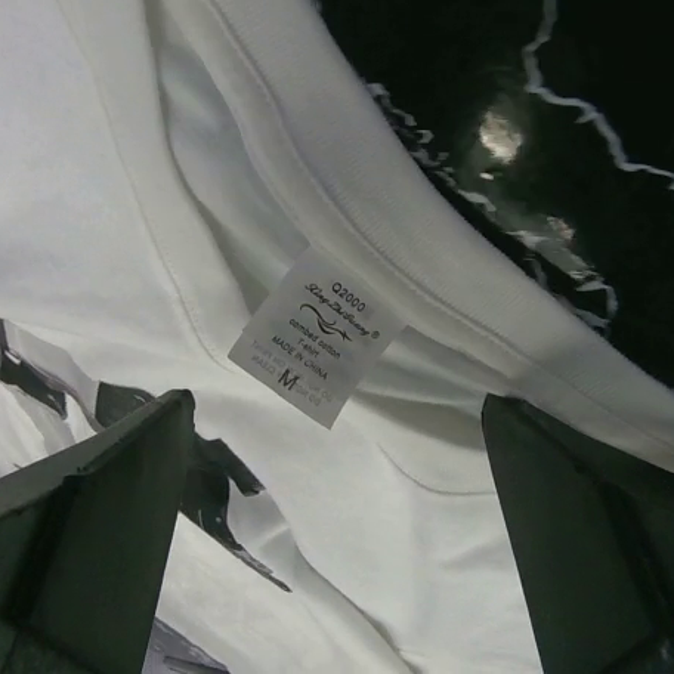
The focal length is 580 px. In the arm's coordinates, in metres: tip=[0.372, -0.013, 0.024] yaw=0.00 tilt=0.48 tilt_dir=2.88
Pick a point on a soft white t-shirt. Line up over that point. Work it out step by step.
Soft white t-shirt: pixel (111, 150)
Going straight down, the gripper lands at: (339, 401)
Offset right in the picture ≈ -0.073 m
Offset up in the picture ≈ 0.047 m
Picture right, in the arm's axes = (cos(yaw), sin(yaw)) = (cos(0.00), sin(0.00)) = (1.000, 0.000)
Picture up, in the arm's axes = (-sin(yaw), cos(yaw)) = (0.000, 1.000)
Move = offset right × picture right + offset up × picture up = -0.073 × (1.000, 0.000) + 0.047 × (0.000, 1.000) = (-0.073, 0.047) m
New position = tip + move = (0.372, -0.013) + (-0.073, 0.047) = (0.299, 0.034) m
Distance to move = √((-0.073)² + 0.047²) = 0.087 m
Lined up before the move (within 0.02 m)? 0.087 ≥ 0.02, so no
